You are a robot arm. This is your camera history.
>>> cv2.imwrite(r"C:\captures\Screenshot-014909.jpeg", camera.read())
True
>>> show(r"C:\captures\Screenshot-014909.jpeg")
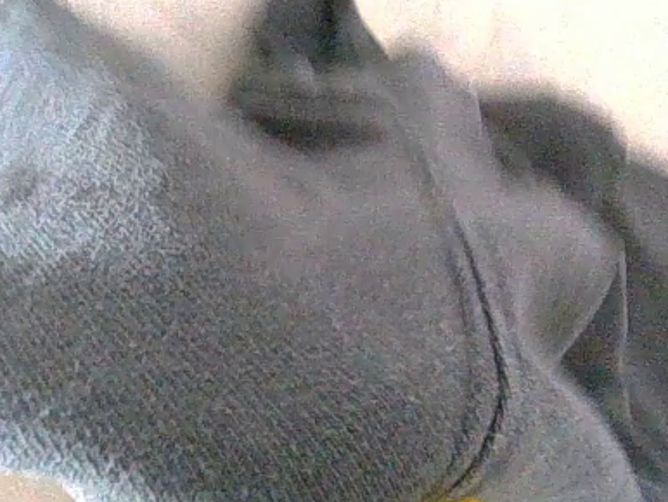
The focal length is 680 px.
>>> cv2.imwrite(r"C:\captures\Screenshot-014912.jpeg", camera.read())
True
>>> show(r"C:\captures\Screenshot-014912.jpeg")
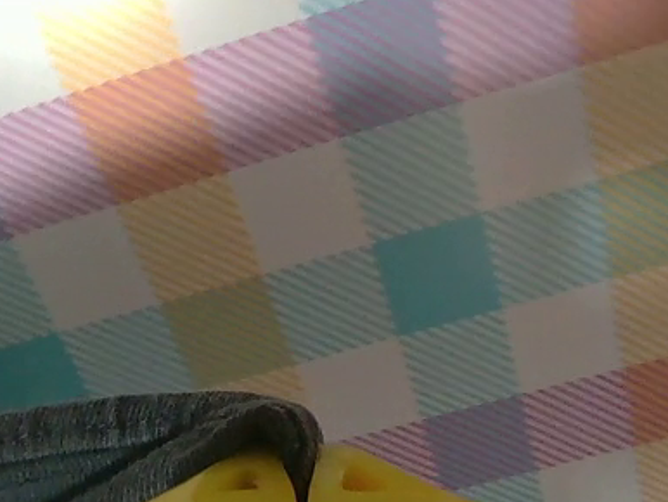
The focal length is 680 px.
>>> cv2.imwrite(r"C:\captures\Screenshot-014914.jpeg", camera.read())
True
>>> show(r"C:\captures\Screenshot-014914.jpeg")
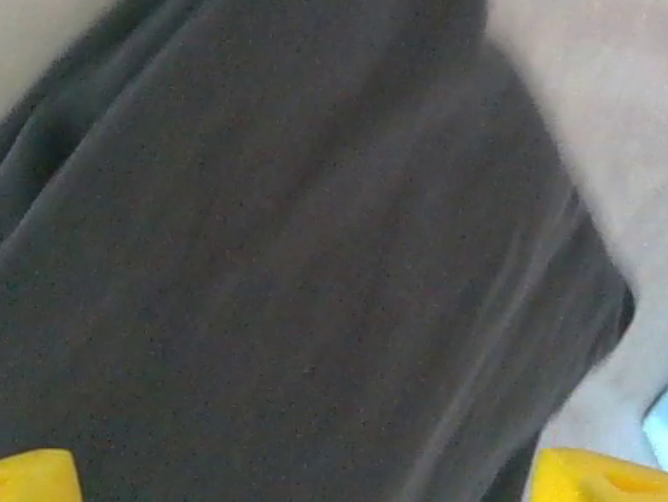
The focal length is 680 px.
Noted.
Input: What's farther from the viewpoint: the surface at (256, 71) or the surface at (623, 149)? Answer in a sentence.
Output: Measured from the camera, the farther of the surface at (256, 71) and the surface at (623, 149) is the surface at (623, 149).
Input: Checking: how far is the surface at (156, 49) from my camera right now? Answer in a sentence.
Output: The camera depth at the surface at (156, 49) is 14.5 cm.
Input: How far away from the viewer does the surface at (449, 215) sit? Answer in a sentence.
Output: Relative to the camera, the surface at (449, 215) sits at a depth of 22.4 cm.
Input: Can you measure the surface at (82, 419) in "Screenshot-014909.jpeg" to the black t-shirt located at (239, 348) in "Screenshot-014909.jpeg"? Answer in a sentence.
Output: The segment joining the surface at (82, 419) in "Screenshot-014909.jpeg" and the black t-shirt located at (239, 348) in "Screenshot-014909.jpeg" has a length of 1.7 cm.
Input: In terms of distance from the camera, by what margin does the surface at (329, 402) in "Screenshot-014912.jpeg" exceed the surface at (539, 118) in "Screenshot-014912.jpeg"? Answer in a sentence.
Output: The additional distance from the camera to the surface at (329, 402) in "Screenshot-014912.jpeg", beyond the surface at (539, 118) in "Screenshot-014912.jpeg", is 8.9 cm.
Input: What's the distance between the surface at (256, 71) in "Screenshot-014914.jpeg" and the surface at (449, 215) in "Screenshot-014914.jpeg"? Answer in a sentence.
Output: The real-world distance between the surface at (256, 71) in "Screenshot-014914.jpeg" and the surface at (449, 215) in "Screenshot-014914.jpeg" is approximately 9.2 cm.
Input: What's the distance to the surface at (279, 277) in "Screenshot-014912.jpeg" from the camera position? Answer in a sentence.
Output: In camera coordinates, the surface at (279, 277) in "Screenshot-014912.jpeg" has a depth of 53.3 cm.
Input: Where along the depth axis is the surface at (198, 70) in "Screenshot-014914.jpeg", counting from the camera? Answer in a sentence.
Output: The surface at (198, 70) in "Screenshot-014914.jpeg" appears at a camera distance of 14.8 cm.
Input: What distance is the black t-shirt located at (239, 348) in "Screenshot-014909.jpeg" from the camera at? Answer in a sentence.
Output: The photo places the black t-shirt located at (239, 348) in "Screenshot-014909.jpeg" at a depth of 7.0 cm.
